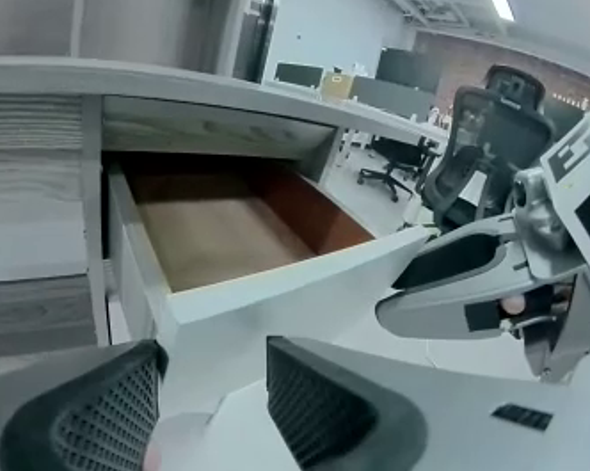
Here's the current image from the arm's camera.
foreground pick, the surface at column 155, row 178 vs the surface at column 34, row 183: the surface at column 34, row 183
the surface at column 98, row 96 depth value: 0.105 m
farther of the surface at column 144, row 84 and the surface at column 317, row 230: the surface at column 317, row 230
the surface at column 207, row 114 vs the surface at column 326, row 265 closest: the surface at column 326, row 265
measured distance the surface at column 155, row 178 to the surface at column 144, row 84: 0.168 m
